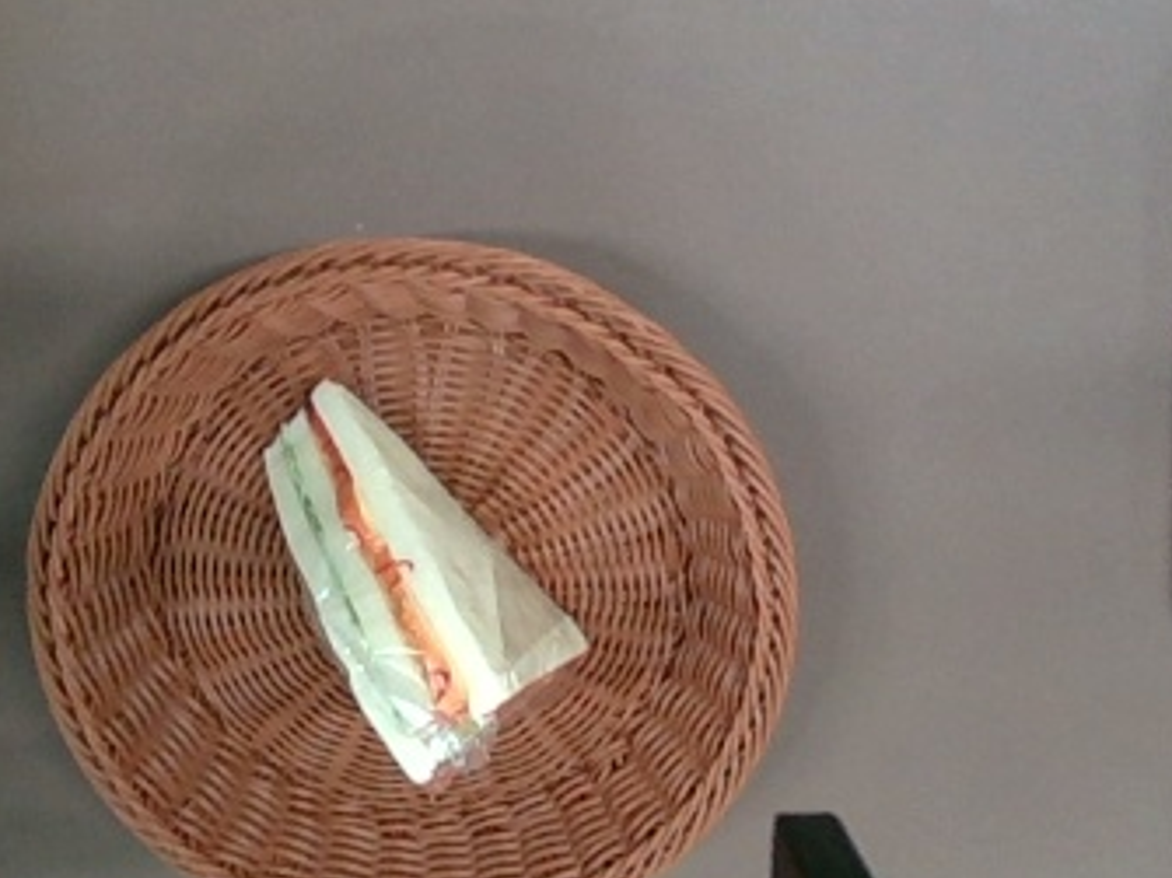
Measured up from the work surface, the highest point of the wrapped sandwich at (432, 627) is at 12.6 centimeters.
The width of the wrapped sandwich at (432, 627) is 6.9 centimeters.
